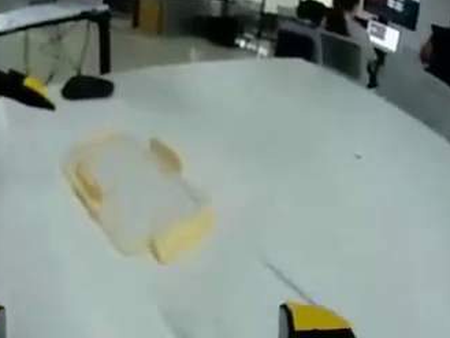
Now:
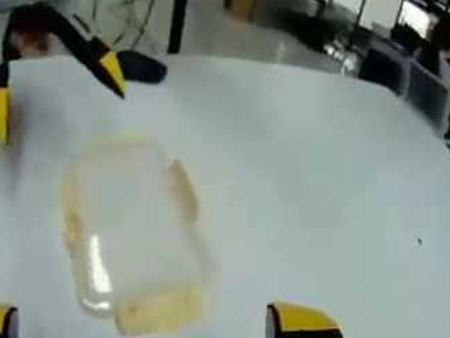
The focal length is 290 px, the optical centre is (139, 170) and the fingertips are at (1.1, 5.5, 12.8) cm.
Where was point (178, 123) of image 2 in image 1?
[140, 121]
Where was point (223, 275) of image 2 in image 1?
[218, 207]
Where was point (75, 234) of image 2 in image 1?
[97, 203]
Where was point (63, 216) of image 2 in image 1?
[76, 195]
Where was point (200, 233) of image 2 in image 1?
[189, 181]
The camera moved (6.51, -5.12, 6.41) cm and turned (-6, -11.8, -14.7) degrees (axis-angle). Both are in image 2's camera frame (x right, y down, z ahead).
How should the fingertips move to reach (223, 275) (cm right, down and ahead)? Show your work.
Same point in image 1: (218, 207)
Lens distortion: too large to triangulate
Estimated depth: about 21.6 cm
Right of the camera: about 6.8 cm
Down from the camera: about 8.4 cm
Offset = (right, down, depth) - fingertips = (6.8, 8.4, 21.6) - (1.1, 5.5, 12.8) = (5.7, 2.9, 8.8) cm
If I closed now, would that point be between the fingertips? no
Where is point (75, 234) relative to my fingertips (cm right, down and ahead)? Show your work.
Same point in image 1: (97, 203)
Lens distortion: small
Without the rotation = (97, 203) rotated by (6, 11.8, 14.7) degrees = (153, 169)
Parallax in x = 153 - 75 = 78 px
Pixels from centre = 153 - 139 = 14 px
Depth = (focal length * move right - pixels from centre * move ahead) / parallax = (290 * 6.51 - 14 * 6.41) / 78 = (1887.9 - 89.74) / 78 = 1798.16 / 78 = 23.1 cm
Right of the camera: about -5.2 cm
Down from the camera: about 5.3 cm
Offset = (right, down, depth) - fingertips = (-5.2, 5.3, 23.1) - (1.1, 5.5, 12.8) = (-6.3, -0.2, 10.3) cm
If I closed now, would that point be between the fingertips? no
